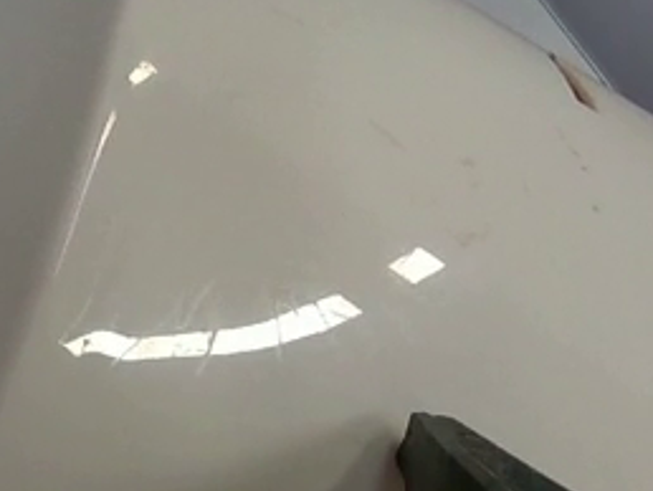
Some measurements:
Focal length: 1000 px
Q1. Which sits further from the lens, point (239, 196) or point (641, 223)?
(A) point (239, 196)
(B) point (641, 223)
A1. (B) point (641, 223)

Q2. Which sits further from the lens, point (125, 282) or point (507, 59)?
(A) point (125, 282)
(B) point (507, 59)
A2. (B) point (507, 59)

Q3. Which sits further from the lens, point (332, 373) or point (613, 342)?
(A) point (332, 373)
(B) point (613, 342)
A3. (B) point (613, 342)

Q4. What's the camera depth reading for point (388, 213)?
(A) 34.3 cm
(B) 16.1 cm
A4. (B) 16.1 cm

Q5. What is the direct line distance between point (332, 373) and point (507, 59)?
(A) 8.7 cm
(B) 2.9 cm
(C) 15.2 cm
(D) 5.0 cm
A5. (A) 8.7 cm

